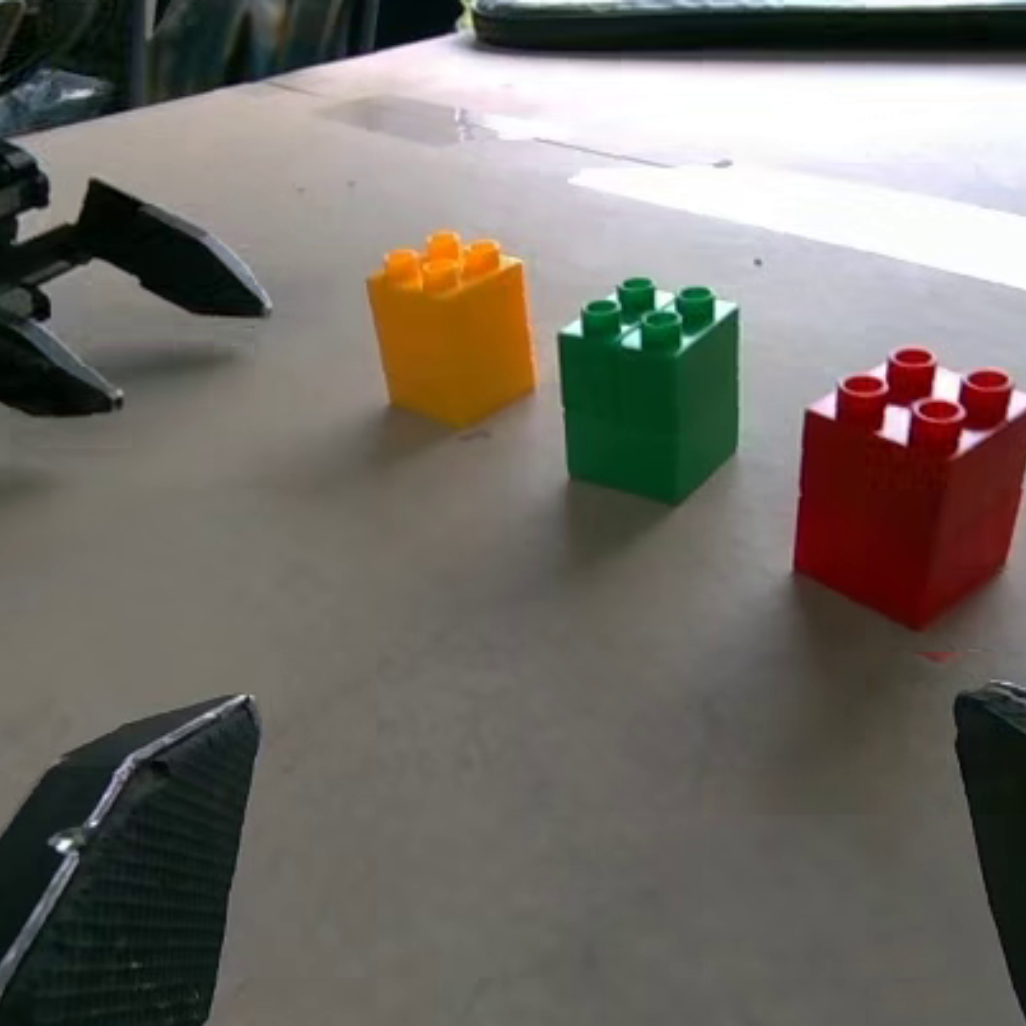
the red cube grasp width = 1.7 inches
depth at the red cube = 7.1 inches
